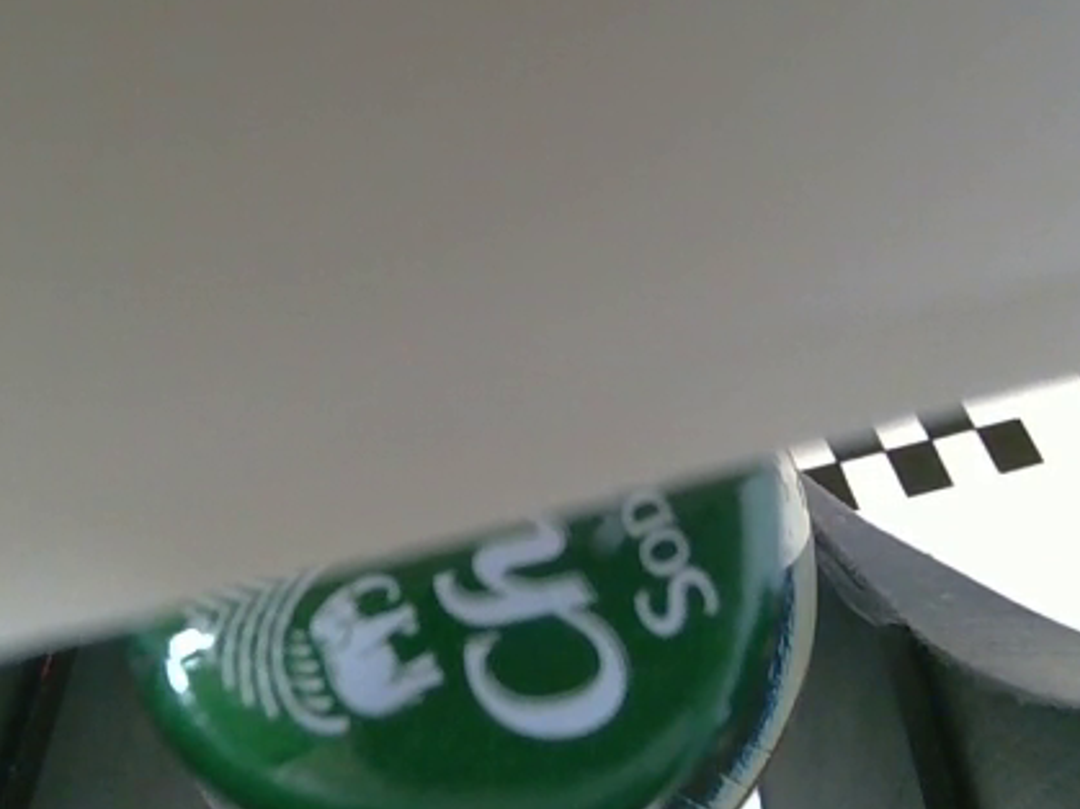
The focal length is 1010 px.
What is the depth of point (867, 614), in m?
0.082
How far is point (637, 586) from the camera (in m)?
0.082
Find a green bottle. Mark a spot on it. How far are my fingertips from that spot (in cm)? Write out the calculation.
Where the fingertips would meet: pixel (502, 451), depth ≈ 14.9 cm
Green bottle: pixel (491, 730), depth ≈ 7.9 cm
Forward = object depth − fingertip depth = 7.9 − 14.9 = -7.0 cm
Right of the fingertips ≈ 0.2 cm
Down from the fingertips ≈ 1.4 cm
Distance = √(forward² + right² + down²) = √((-7.0)² + 0.2² + 1.4²) = 7.1 cm
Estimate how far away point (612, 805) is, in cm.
7.8
